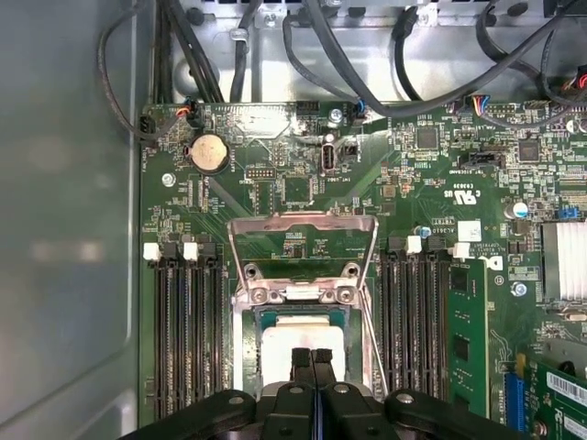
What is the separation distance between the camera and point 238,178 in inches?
8.06

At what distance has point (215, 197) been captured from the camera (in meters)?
0.204

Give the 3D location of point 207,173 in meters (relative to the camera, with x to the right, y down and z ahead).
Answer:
(-0.047, -0.028, 0.204)

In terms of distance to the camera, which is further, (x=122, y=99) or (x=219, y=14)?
(x=219, y=14)

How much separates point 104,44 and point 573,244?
25.7 centimetres

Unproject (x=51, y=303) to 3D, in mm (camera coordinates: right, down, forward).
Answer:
(-88, 29, 133)

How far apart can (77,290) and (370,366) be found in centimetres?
14.8

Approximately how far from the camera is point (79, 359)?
0.491ft

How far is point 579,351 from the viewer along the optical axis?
157mm

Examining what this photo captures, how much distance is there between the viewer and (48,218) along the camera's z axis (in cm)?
13.0

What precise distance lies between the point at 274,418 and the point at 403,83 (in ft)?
0.626

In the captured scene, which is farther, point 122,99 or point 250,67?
point 250,67

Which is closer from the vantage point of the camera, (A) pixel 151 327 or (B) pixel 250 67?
(A) pixel 151 327

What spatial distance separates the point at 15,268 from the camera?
0.376 ft

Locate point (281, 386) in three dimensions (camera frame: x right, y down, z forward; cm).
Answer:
(-0.3, 5.3, 11.8)

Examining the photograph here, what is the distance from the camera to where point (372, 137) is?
0.675 feet

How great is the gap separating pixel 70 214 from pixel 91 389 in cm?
7.8

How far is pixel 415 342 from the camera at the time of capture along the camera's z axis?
0.197m

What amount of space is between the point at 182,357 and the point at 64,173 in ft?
0.366

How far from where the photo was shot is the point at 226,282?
0.201 metres

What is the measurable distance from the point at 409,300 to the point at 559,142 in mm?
125
